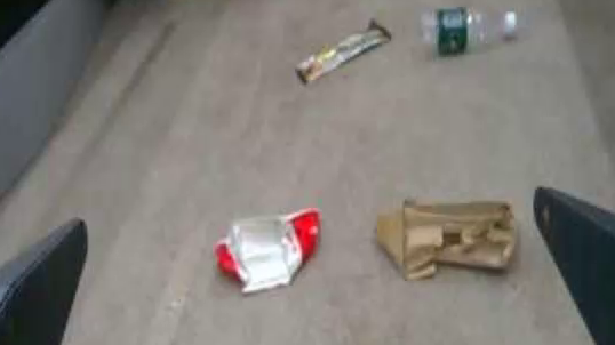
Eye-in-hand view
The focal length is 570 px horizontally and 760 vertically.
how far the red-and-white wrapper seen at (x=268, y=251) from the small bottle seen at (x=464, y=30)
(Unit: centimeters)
The small bottle seen at (x=464, y=30) lies at a distance from the red-and-white wrapper seen at (x=268, y=251) of about 52.8 centimeters.
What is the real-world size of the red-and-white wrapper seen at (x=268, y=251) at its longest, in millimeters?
Lengthwise, the red-and-white wrapper seen at (x=268, y=251) comes in at around 148 millimeters.
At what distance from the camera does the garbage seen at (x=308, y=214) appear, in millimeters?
The distance between the lens and the garbage seen at (x=308, y=214) is 836 millimeters.
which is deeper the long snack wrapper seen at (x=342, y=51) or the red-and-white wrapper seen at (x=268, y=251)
As for the long snack wrapper seen at (x=342, y=51) and the red-and-white wrapper seen at (x=268, y=251), the farther away is the long snack wrapper.
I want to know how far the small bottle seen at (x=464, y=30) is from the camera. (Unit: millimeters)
Measured from the camera, the small bottle seen at (x=464, y=30) is 1056 millimeters away.
